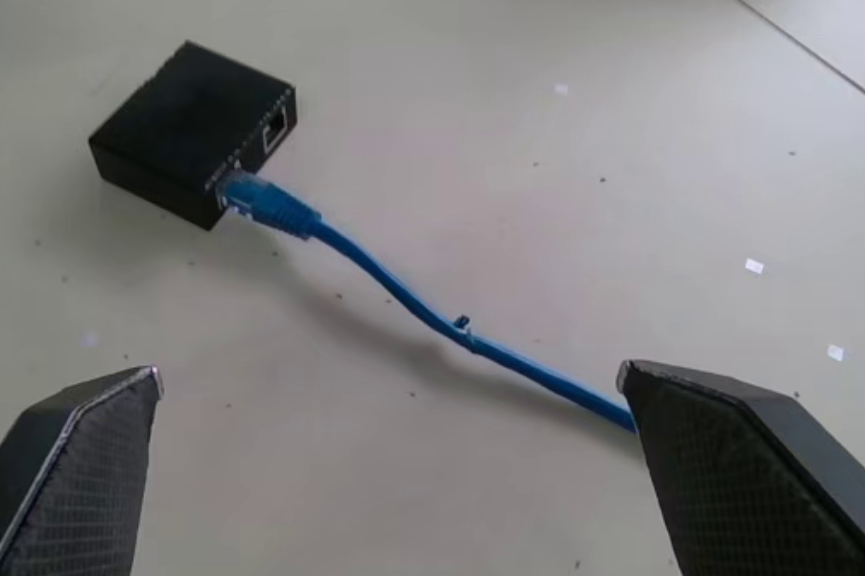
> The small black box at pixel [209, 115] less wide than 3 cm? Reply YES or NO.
NO
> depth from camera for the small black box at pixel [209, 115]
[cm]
Close to 21.7 cm.
